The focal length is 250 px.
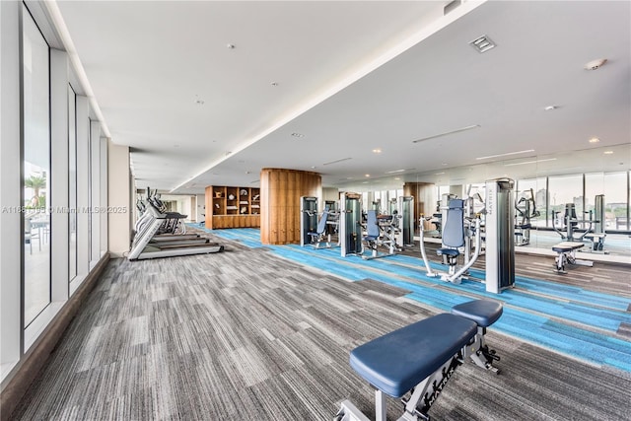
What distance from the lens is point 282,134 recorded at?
5391mm

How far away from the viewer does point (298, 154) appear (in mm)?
7285

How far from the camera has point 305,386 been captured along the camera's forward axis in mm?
1806

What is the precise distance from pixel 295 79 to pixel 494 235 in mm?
3893

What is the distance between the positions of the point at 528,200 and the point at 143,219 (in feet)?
39.7

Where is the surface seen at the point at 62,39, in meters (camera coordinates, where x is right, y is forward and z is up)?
(-2.93, 2.90, 1.98)

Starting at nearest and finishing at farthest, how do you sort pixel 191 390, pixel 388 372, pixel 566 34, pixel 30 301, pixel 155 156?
pixel 388 372
pixel 191 390
pixel 566 34
pixel 30 301
pixel 155 156

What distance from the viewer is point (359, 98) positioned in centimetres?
364

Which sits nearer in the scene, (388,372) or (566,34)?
(388,372)

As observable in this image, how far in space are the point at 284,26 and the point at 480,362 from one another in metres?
3.46

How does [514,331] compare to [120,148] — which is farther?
[120,148]

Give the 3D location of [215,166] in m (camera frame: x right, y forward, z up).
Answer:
(-3.79, 9.48, 1.68)

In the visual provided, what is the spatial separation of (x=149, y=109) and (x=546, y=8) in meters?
5.50

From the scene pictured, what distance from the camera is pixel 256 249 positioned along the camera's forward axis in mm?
8125

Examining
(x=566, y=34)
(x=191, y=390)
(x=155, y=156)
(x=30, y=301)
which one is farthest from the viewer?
(x=155, y=156)

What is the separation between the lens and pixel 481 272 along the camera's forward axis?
5.10 meters

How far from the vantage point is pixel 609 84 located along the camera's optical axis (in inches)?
126

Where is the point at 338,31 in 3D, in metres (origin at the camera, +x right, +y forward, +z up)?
(0.24, 2.55, 1.83)

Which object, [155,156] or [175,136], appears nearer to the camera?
[175,136]

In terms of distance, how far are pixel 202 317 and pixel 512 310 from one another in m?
3.87

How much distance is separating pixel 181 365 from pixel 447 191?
11319 mm

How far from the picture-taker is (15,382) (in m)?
1.65

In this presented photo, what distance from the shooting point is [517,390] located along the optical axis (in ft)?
5.75
